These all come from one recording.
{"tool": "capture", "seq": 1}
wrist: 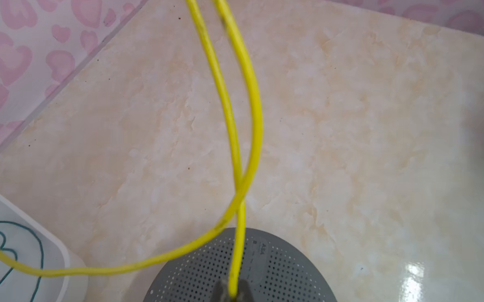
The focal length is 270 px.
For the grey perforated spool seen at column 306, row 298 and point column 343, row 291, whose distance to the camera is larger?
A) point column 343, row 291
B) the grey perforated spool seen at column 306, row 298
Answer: A)
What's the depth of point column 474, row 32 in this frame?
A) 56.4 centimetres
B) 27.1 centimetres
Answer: A)
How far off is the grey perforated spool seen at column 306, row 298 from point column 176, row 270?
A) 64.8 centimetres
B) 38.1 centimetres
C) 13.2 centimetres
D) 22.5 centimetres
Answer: C)
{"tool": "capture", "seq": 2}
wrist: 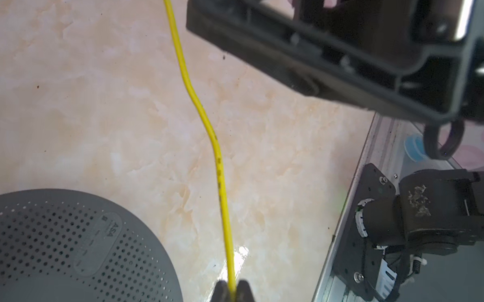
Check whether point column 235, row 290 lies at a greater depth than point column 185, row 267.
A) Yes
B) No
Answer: B)
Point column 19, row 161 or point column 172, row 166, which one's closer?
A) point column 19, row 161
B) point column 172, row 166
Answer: A)
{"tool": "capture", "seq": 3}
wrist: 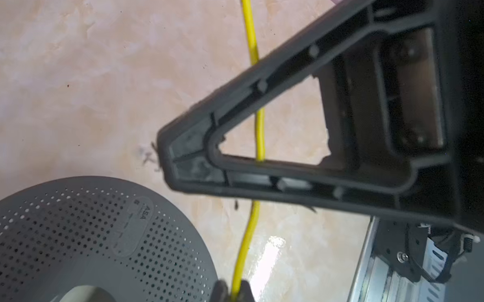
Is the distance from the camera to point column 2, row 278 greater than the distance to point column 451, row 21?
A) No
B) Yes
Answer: B)
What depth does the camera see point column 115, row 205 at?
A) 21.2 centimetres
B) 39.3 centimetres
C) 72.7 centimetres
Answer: A)
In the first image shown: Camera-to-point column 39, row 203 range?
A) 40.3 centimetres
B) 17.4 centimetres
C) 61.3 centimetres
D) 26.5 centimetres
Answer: A)
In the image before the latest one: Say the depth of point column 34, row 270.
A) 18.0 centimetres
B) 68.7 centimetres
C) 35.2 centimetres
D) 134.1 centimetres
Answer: A)
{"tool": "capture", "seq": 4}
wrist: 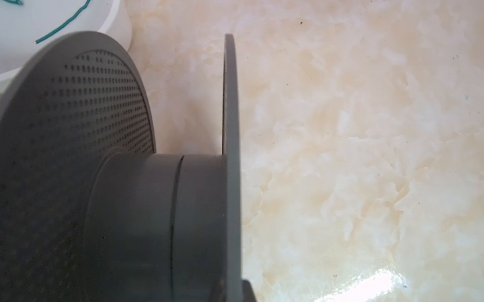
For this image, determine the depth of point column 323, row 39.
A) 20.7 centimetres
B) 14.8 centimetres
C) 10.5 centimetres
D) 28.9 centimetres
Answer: D)
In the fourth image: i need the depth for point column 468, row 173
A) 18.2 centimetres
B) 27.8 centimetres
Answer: B)
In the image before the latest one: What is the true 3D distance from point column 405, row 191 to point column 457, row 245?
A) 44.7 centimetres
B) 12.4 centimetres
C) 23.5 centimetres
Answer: A)
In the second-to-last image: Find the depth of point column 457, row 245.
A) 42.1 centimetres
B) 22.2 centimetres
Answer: A)
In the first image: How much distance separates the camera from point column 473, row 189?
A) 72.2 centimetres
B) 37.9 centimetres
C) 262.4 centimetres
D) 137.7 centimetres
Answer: B)
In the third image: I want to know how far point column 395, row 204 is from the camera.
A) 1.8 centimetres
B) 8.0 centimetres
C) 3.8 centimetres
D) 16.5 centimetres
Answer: B)
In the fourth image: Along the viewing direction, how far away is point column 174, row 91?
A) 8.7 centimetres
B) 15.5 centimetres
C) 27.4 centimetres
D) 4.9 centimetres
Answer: C)
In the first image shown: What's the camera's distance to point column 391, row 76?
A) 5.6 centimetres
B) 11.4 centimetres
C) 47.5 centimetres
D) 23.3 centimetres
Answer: C)
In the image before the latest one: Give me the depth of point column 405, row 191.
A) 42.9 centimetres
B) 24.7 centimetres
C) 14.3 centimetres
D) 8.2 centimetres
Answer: D)
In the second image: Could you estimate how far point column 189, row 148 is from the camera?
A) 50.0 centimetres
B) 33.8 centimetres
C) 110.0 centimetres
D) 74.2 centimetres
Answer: B)
